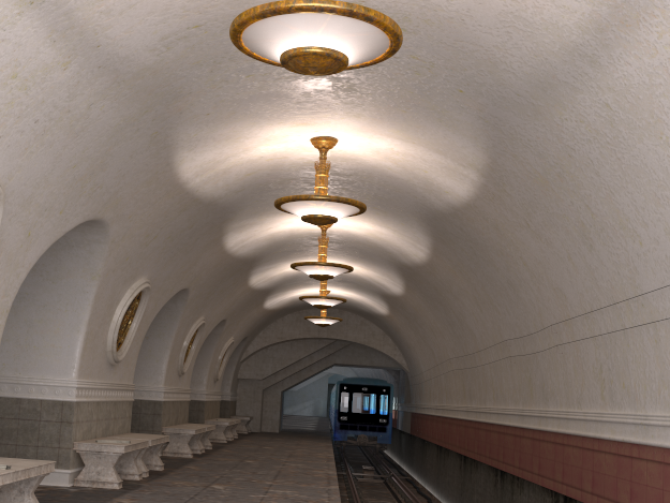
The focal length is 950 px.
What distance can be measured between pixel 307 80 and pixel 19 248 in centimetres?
293

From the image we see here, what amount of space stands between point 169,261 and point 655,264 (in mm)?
7418

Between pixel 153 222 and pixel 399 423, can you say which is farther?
pixel 399 423

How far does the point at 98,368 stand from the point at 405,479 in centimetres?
1798

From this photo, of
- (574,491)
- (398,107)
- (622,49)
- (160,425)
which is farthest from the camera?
(160,425)

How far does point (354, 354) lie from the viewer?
104 ft

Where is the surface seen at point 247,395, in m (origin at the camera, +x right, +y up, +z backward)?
(-2.86, -4.69, -30.70)

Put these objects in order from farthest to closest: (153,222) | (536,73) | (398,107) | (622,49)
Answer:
(153,222) → (398,107) → (536,73) → (622,49)

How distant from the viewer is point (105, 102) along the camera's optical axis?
293 inches

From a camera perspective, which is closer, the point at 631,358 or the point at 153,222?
the point at 631,358

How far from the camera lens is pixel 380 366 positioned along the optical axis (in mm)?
31705

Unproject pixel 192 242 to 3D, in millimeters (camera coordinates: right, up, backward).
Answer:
(-2017, 122, -13356)

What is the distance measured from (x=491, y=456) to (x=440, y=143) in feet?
24.0

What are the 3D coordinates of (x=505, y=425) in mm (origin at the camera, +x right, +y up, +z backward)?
(2517, -2581, -14246)

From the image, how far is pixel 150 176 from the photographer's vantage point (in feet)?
31.8

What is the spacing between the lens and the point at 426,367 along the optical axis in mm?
24509

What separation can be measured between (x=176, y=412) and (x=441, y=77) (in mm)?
11871

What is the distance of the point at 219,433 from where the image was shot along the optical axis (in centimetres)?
2258

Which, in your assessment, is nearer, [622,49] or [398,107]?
[622,49]

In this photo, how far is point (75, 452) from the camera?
10.8m

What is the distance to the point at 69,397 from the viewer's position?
10.7m

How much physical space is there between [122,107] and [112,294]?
4179 millimetres

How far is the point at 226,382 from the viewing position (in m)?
28.6
